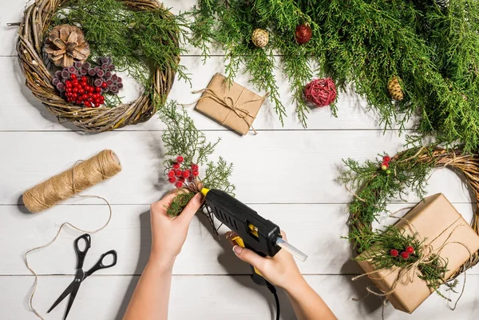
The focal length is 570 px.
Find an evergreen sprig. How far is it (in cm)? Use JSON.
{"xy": [191, 154], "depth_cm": 96.7}
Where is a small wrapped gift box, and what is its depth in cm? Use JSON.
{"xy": [230, 104], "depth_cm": 97.9}
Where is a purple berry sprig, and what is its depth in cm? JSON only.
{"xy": [93, 75], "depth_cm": 94.3}
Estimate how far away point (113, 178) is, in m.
1.001
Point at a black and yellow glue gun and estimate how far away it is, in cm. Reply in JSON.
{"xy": [248, 228], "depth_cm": 86.0}
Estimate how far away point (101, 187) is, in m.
1.002
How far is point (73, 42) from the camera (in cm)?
93.0
